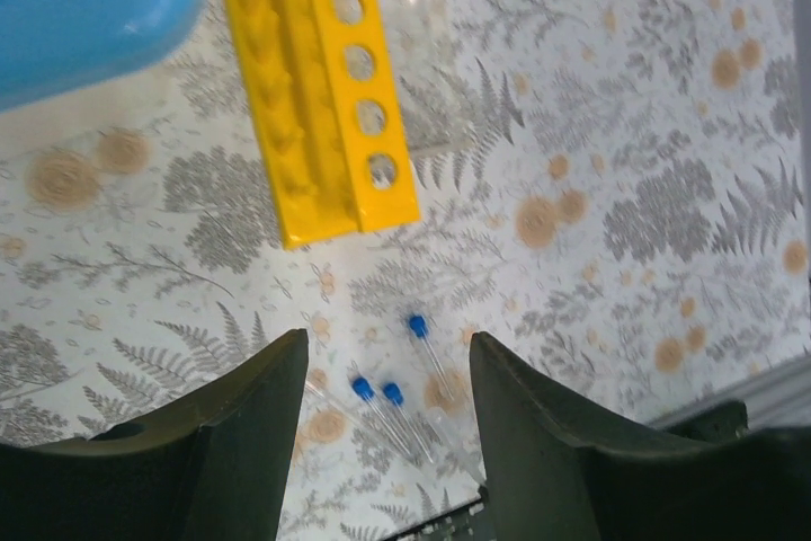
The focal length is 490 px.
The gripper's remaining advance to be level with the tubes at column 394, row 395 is 3.9 inches.
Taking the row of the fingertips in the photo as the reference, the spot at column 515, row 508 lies below it.
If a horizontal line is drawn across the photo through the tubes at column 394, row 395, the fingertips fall above it.
